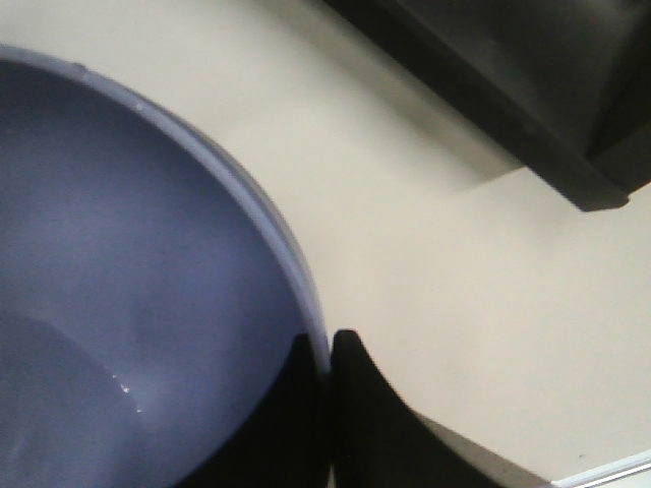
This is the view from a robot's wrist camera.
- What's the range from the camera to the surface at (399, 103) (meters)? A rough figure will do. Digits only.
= 0.34
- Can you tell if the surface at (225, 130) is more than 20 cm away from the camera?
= yes
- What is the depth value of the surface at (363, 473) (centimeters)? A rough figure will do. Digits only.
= 7
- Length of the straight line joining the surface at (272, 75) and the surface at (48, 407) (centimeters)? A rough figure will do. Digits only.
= 24
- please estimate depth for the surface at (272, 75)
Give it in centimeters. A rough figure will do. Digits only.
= 33
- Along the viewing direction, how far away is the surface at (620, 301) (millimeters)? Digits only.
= 454
